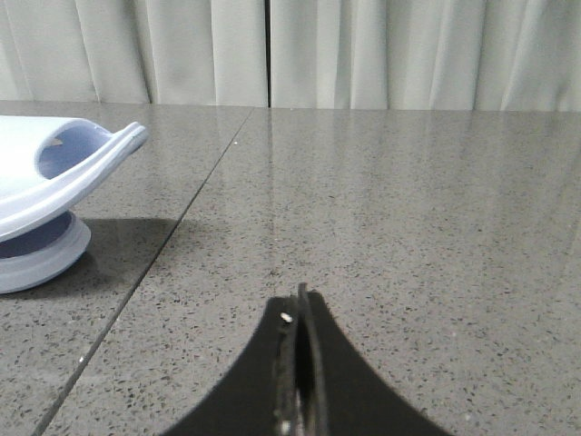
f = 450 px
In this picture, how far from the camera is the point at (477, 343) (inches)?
9.2 in
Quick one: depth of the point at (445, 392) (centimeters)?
20.5 cm
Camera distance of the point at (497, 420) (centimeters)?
19.2 cm
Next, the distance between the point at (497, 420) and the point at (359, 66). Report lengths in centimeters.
58.2 cm
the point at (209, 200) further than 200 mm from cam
yes
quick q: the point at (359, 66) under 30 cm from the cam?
no
